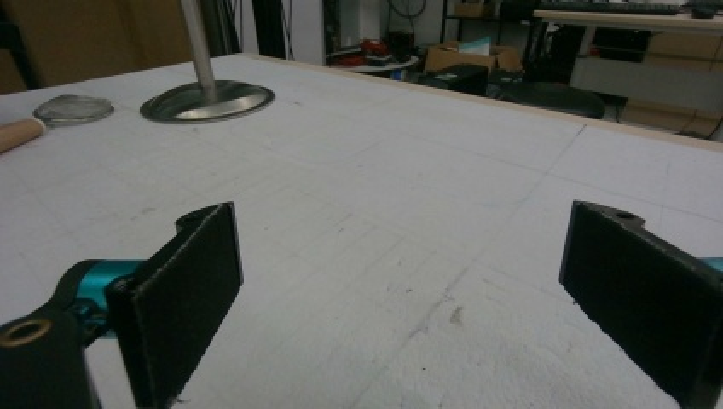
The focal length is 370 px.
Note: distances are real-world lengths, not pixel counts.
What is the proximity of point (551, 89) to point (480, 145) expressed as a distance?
106.9cm

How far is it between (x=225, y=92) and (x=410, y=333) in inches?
14.86

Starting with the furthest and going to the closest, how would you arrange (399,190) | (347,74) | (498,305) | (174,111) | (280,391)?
(347,74)
(174,111)
(399,190)
(498,305)
(280,391)

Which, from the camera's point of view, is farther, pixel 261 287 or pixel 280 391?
pixel 261 287

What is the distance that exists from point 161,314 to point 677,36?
2.276 metres

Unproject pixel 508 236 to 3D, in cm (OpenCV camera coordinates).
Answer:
(8.5, 1.9, 21.3)

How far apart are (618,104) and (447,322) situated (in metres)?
2.145

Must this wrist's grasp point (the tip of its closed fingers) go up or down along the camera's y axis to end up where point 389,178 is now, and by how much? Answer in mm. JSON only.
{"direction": "up", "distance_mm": 25}

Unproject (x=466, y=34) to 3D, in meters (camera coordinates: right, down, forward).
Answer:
(0.945, -1.525, 3.334)

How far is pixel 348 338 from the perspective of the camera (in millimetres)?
155

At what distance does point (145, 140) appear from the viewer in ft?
1.106

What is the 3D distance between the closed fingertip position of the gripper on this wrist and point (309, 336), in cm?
7.3

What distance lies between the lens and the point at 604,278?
0.078m

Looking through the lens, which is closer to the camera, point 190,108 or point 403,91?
point 190,108

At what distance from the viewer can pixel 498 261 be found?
0.641 feet

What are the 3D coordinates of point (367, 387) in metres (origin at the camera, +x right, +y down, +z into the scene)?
(0.002, 0.069, 0.137)

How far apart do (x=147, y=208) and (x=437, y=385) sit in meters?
0.207

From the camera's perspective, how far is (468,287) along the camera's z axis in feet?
0.590

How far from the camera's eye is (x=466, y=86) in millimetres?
1761

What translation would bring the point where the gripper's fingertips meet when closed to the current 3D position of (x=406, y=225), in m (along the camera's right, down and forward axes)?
(0.018, 0.007, 0.110)

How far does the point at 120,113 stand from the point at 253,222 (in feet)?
0.955

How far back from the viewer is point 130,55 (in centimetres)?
166.7

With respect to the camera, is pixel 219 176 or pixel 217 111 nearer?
pixel 219 176

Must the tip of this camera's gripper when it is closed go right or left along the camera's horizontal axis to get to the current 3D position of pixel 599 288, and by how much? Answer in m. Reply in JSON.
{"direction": "right", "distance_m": 0.043}

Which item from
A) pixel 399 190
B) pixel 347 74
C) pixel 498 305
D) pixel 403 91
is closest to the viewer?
pixel 498 305

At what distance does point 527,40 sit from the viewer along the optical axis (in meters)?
2.872

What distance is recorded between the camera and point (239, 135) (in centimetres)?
34.6
